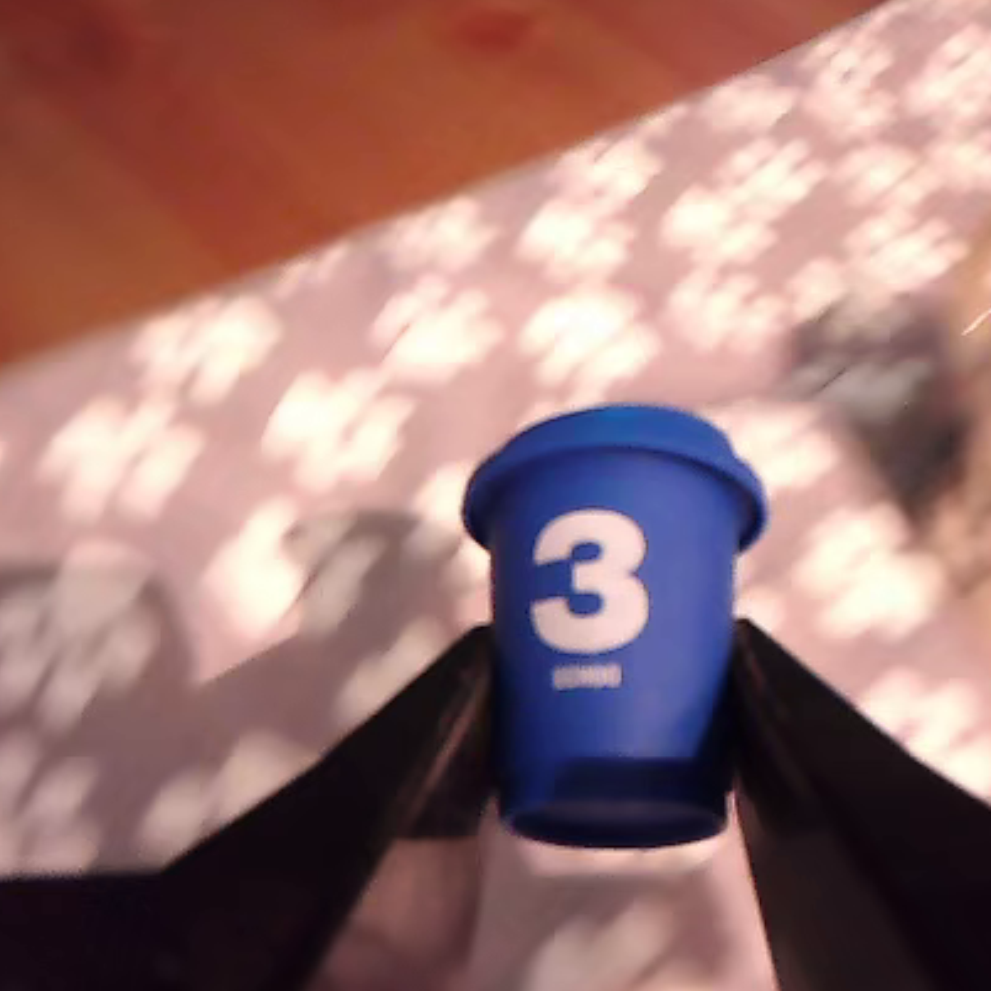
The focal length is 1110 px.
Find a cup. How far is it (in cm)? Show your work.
Location: (612, 513)
Edge pixels: (615, 407), (615, 846)
Size in the image = 846 - 407 = 439 px
Actual size ≈ 4.6 cm
Distance = focal length * actual size / size in the image = 1110 * 4.6 / 439 = 11.6 cm
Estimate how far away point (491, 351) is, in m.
0.286
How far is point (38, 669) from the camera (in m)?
0.207
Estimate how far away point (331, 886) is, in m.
0.074
